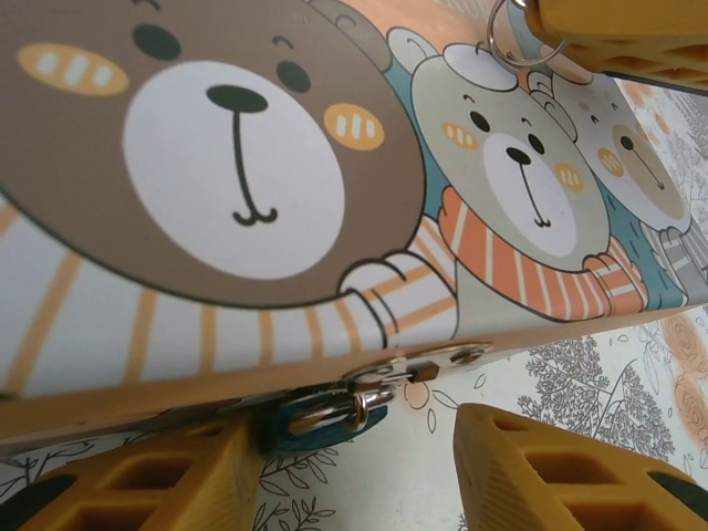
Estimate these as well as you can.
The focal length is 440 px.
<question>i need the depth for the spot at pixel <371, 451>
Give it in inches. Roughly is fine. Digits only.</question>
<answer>5</answer>
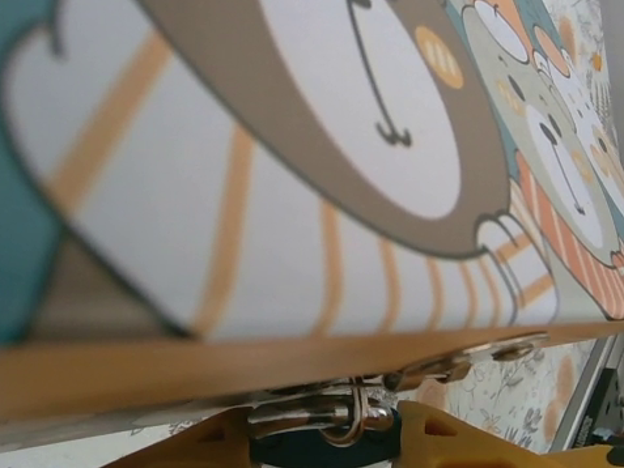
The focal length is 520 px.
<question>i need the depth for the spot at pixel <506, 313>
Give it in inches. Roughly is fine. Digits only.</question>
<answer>3</answer>
